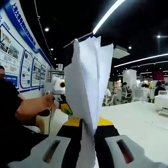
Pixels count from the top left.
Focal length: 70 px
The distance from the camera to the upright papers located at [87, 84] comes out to 94mm.
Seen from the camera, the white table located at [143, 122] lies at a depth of 306mm.
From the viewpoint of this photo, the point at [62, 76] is 4890mm away.
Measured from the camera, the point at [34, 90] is 2493mm away.
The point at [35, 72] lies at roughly 2495mm from the camera.
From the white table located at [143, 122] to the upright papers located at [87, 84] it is 497mm.
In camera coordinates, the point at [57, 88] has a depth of 285mm.
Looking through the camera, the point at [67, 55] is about 1043mm away.
